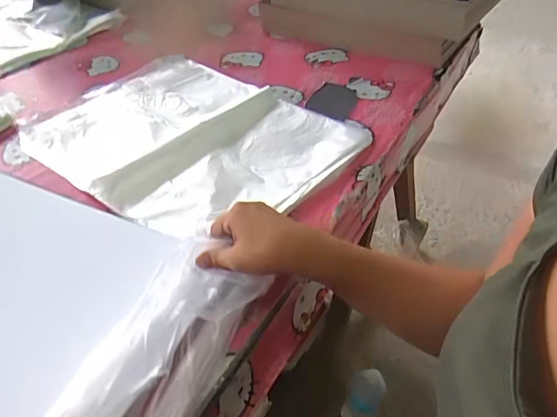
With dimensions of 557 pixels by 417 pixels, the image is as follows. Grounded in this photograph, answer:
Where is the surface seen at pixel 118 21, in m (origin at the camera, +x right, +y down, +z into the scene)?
(-0.354, -0.414, 1.014)

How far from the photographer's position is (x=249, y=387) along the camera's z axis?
1.435 feet

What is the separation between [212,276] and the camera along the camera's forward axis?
1.384 feet

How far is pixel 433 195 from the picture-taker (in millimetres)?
1809

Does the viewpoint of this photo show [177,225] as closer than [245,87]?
Yes

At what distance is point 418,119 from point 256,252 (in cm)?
43.2

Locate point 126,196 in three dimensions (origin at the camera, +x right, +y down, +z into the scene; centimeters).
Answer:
(-18.6, -1.5, 56.0)

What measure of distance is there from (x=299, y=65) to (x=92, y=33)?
1.557 ft

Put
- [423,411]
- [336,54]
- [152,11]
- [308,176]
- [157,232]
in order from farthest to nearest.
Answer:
[423,411]
[152,11]
[336,54]
[308,176]
[157,232]

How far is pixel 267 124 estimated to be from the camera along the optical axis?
67.5 cm

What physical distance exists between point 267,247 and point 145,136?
1.152 ft

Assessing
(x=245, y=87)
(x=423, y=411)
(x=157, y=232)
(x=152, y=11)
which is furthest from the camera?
(x=423, y=411)

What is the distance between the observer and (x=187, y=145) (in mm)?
633

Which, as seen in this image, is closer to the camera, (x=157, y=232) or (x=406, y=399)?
(x=157, y=232)

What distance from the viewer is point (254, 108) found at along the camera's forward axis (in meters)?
0.697

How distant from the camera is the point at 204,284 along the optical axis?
412 millimetres

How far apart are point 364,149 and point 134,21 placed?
71.3 cm

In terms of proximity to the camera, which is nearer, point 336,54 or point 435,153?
point 336,54

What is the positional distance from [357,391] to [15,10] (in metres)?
1.209

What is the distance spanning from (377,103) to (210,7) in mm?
578

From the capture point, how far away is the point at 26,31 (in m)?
1.006

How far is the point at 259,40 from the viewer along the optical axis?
882mm

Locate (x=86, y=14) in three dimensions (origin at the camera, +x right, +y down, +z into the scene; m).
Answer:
(-0.465, -0.470, 1.107)
